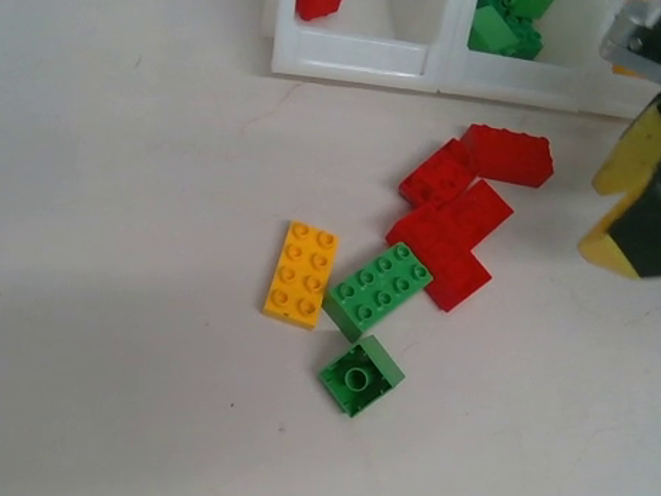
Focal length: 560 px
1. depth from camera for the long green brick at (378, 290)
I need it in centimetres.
33.2
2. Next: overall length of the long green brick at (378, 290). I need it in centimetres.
6.5
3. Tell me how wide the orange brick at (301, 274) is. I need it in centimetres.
3.2
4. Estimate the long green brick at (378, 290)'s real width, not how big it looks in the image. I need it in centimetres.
3.1
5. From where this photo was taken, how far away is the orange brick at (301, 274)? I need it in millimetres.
332
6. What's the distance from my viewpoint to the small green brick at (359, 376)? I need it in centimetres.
31.4
